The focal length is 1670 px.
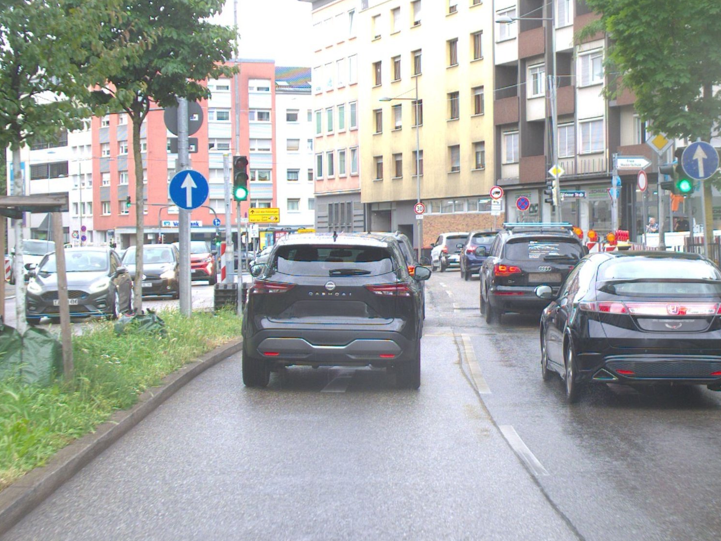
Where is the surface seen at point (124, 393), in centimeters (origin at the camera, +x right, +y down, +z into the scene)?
(-195, 101, 1377)

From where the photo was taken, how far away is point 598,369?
1489 centimetres

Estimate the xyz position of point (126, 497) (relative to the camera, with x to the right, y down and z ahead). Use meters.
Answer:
(-1.38, 1.33, 9.80)

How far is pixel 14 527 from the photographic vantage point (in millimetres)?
8390

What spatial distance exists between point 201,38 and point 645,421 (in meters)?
7.80

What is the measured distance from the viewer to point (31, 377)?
1319 cm

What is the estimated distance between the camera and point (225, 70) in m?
19.9

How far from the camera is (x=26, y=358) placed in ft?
44.1

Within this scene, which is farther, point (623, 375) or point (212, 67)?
point (212, 67)

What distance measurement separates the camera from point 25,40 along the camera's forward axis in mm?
12920

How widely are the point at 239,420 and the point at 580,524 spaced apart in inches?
220

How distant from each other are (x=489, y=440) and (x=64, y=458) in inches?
144

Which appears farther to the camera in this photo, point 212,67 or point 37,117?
point 212,67

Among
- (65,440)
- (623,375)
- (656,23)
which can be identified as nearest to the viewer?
(65,440)

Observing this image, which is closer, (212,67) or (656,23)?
(212,67)

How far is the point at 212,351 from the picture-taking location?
20.0m

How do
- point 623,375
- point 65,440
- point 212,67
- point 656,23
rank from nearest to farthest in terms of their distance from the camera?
1. point 65,440
2. point 623,375
3. point 212,67
4. point 656,23

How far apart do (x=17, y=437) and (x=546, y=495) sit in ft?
10.7

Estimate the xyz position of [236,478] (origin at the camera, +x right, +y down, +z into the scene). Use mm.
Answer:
(-794, 1325, 10666)

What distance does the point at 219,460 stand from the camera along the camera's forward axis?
449 inches

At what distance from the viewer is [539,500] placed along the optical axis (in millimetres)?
9744

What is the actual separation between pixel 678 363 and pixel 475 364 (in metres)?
6.26

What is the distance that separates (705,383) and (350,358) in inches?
136
